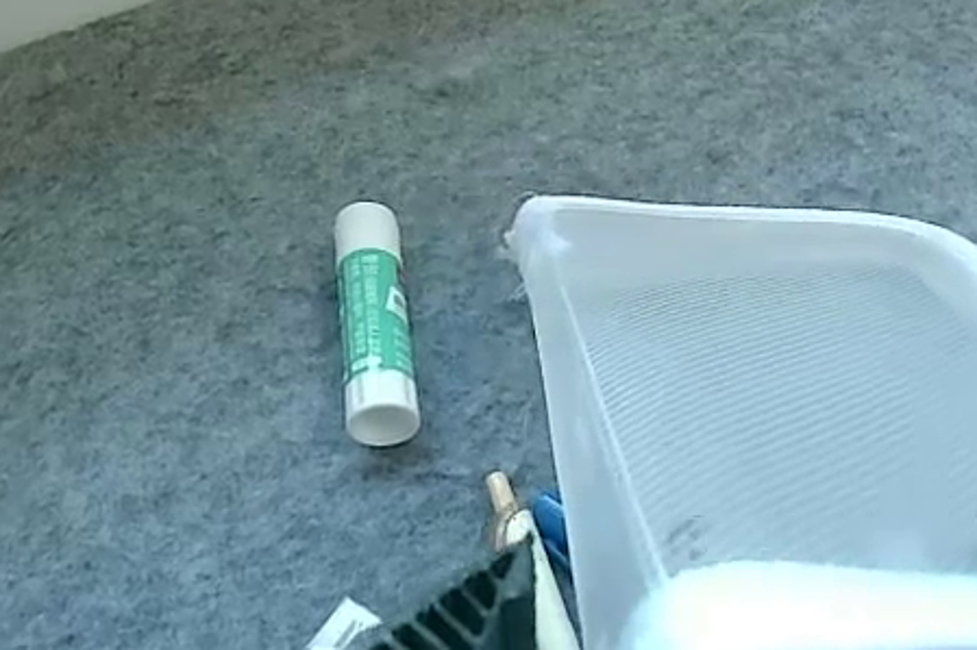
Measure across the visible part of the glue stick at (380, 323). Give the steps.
True size ≈ 1.8 cm
Endpoints: (342, 327), (407, 321)
Size in pixels = sqrt((407 - 342)^2 + (327 - 321)^2) = 65 px
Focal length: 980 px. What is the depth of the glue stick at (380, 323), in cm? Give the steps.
Distance from the camera = focal length * true size / size in pixels = 980 * 1.8 / 65 = 27.1 cm
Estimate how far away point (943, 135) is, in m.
0.319
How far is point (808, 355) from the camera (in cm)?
23.6
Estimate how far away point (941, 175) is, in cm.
30.8
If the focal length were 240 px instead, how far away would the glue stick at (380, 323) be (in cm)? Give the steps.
Distance from the camera = focal length * true size / size in pixels = 240 * 1.8 / 65 = 6.6 cm
